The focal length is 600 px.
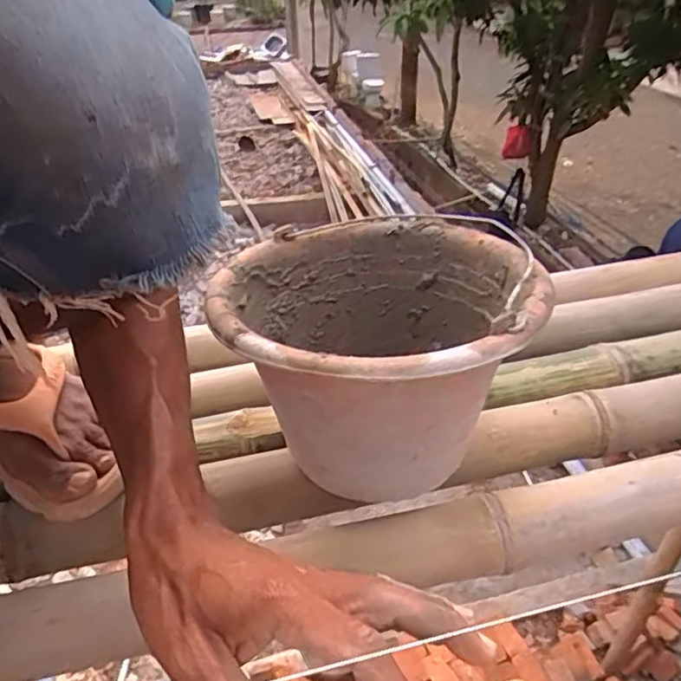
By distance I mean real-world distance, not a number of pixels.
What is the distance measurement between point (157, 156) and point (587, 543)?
0.445 meters

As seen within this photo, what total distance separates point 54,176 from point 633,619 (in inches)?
106.43

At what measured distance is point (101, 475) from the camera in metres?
0.481

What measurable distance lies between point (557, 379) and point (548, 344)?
0.071 metres

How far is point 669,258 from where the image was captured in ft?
2.481

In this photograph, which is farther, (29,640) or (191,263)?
(29,640)

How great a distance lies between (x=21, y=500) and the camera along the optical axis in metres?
0.475

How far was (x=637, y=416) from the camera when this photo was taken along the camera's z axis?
0.582 m

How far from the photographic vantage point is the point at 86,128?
198 millimetres

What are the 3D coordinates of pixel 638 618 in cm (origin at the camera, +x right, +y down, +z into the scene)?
(114.7, 106.7, 228.8)

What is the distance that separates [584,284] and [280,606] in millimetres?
616

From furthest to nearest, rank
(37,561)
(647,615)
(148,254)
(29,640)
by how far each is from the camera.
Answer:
(647,615) > (37,561) > (29,640) > (148,254)

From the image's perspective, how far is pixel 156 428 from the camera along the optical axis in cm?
34.7

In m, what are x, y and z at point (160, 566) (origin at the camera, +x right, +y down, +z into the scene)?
(-0.088, 0.110, 0.291)

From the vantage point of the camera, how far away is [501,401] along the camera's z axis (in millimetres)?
593

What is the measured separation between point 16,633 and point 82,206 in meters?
0.350

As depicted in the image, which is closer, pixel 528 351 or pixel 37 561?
pixel 37 561

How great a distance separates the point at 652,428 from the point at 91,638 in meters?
0.520

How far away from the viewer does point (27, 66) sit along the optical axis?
0.184 metres

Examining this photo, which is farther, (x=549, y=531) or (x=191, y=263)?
(x=549, y=531)

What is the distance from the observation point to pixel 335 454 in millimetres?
433

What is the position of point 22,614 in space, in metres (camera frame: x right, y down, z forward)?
(-0.225, 0.193, 0.420)

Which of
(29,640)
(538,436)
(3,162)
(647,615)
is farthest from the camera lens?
(647,615)
